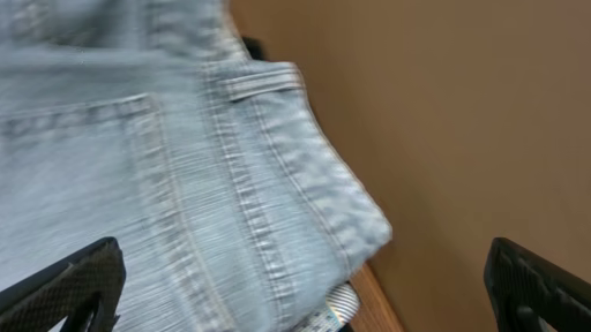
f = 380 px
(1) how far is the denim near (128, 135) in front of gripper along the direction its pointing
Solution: 95 mm
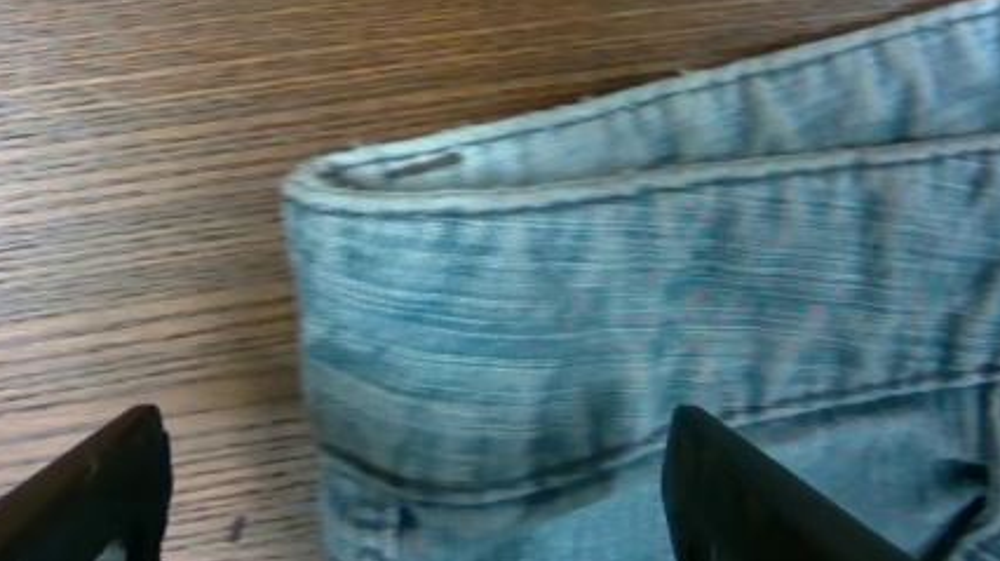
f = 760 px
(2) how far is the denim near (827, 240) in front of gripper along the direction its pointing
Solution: 32 mm
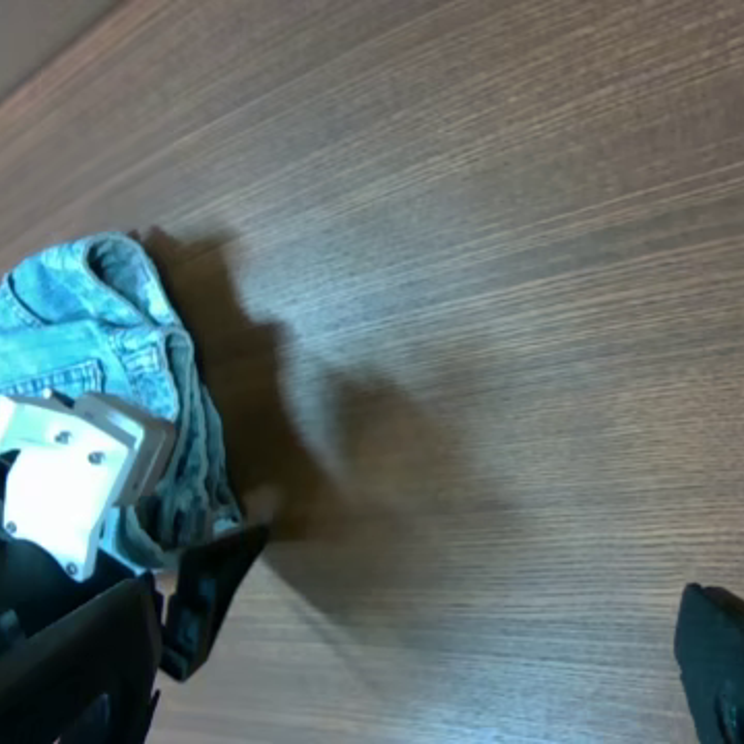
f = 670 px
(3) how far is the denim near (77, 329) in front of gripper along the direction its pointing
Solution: 275 mm
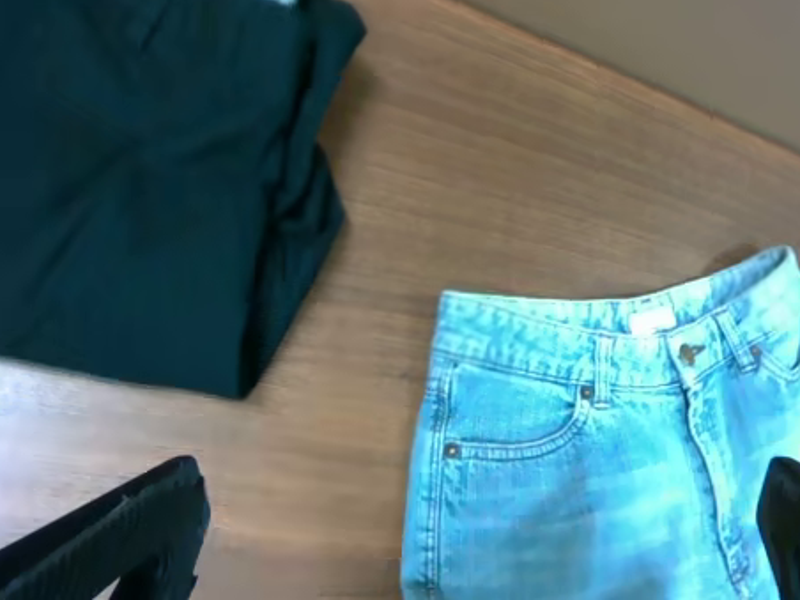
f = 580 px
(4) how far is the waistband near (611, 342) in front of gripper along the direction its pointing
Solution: 277 mm
